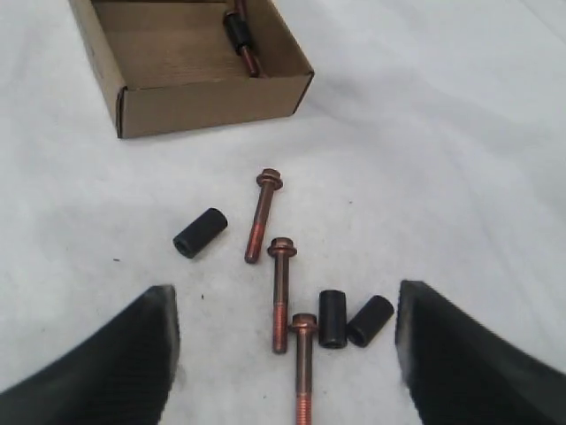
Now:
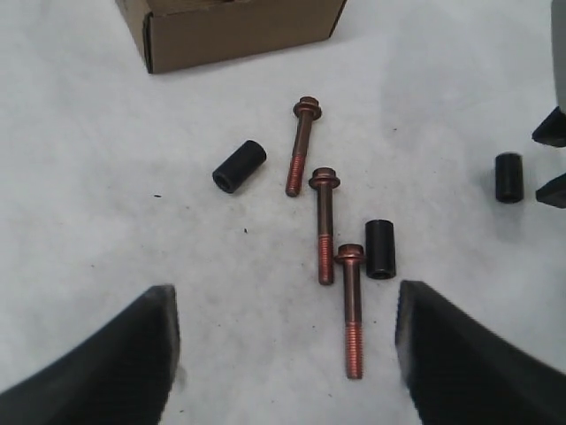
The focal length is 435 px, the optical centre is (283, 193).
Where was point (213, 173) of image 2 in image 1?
[174, 239]
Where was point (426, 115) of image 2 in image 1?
[379, 190]
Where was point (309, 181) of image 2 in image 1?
[267, 249]
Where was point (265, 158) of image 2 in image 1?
[226, 224]
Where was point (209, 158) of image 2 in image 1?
[171, 222]
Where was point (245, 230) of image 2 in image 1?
[202, 296]
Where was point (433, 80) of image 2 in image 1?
[386, 158]
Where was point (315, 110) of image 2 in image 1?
[276, 181]
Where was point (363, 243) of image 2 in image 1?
[316, 313]
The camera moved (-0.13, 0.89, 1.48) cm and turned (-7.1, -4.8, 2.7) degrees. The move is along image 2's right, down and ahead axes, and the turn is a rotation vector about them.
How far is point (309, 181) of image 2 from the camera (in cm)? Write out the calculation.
Same point in image 1: (267, 249)
Lens distortion: small
Corrected for the turn = (267, 249) rotated by (7.1, 4.8, -2.7) degrees = (305, 195)
Shift in y = 195 - 181 = 14 px
Pixels from centre = 195 - 193 = 2 px
Depth = (focal length * move down - pixels from centre * move ahead) / shift = (435 * 0.89 - 2 * 1.48) / 14 = (387.15 - 2.96) / 14 = 384.19 / 14 = 27.4 cm
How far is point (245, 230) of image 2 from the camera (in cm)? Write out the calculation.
Same point in image 1: (202, 296)
Lens distortion: small
Corrected for the turn = (202, 296) rotated by (7.1, 4.8, -2.7) degrees = (244, 242)
Shift in y = 242 - 230 = 12 px
Pixels from centre = 242 - 193 = 49 px
Depth = (focal length * move down - pixels from centre * move ahead) / shift = (435 * 0.89 - 49 * 1.48) / 12 = (387.15 - 72.52) / 12 = 314.63 / 12 = 26.2 cm
